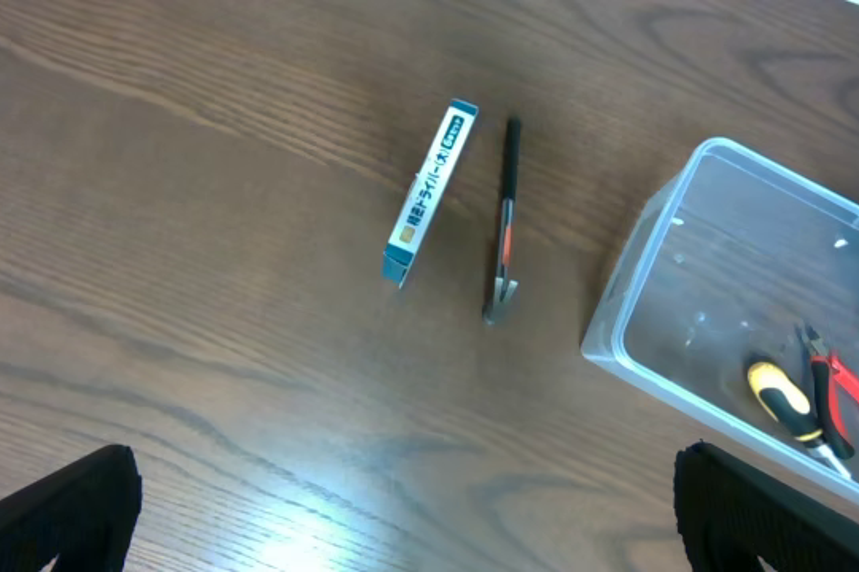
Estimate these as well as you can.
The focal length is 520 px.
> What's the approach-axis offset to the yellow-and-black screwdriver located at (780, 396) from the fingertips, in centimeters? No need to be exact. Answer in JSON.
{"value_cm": 26}
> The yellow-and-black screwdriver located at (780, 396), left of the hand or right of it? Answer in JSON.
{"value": "right"}
